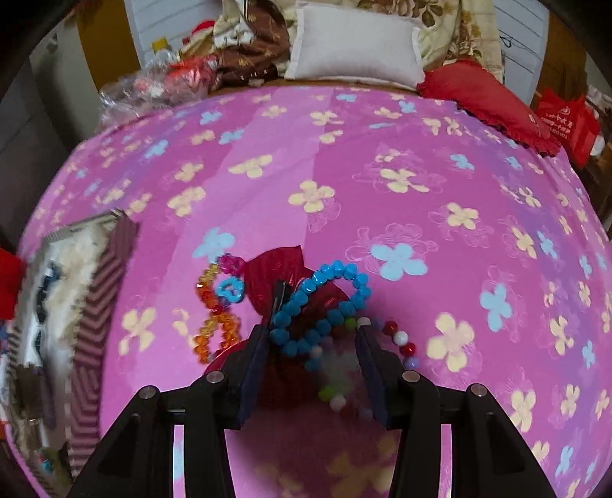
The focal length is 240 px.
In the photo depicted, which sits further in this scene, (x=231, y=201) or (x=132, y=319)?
(x=231, y=201)

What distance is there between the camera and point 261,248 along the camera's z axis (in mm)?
181

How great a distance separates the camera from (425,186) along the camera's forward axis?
0.212 m

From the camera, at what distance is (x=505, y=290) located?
15.2 cm

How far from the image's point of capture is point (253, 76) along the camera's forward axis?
0.494 metres

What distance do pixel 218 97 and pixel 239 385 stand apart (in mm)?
563

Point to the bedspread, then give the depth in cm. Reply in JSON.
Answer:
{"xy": [382, 161], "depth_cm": 23.3}

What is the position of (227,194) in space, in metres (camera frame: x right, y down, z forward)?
(-0.079, -0.076, 0.215)

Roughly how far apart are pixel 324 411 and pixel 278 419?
28mm

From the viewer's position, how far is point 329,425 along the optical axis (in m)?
0.118

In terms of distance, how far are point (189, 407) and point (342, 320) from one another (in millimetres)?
103

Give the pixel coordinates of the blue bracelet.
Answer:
(321, 306)

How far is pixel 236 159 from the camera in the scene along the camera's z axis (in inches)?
9.67

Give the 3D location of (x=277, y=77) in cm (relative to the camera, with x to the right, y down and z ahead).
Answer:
(-9.1, -58.0, 52.7)

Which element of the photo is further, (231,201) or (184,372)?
(231,201)

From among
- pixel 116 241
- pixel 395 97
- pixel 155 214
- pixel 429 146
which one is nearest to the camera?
pixel 116 241

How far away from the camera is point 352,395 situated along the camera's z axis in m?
0.126

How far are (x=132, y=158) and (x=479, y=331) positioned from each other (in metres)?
0.528

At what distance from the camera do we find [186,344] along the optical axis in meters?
0.145
